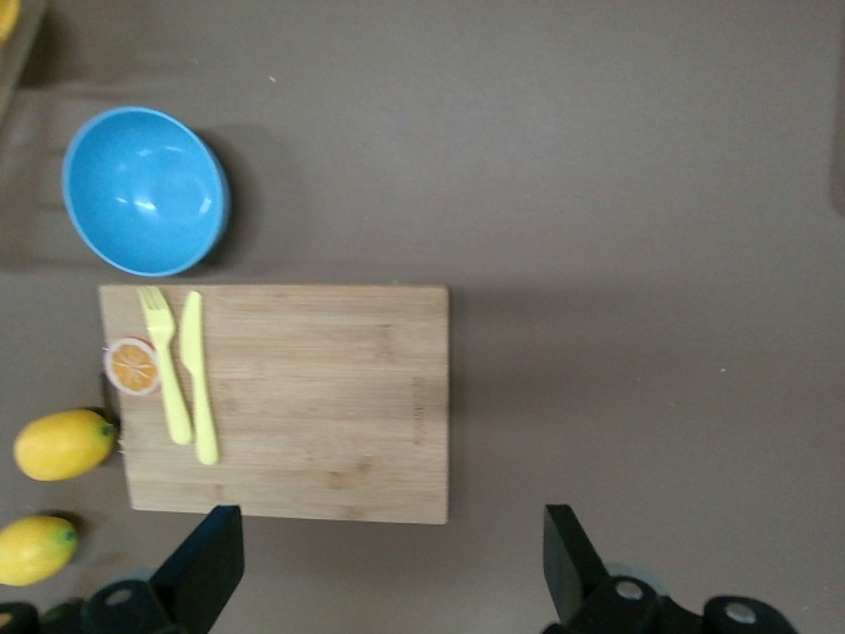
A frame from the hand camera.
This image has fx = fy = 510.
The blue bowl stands 0.06 m high.
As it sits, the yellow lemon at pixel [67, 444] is 0.06 m tall.
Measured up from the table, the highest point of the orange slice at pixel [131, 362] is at 0.02 m.
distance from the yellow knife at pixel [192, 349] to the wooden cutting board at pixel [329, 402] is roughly 0.14 m
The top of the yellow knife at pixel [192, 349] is 0.02 m above the table.
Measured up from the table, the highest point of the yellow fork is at 0.02 m.
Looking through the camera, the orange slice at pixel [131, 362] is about 0.49 m away.
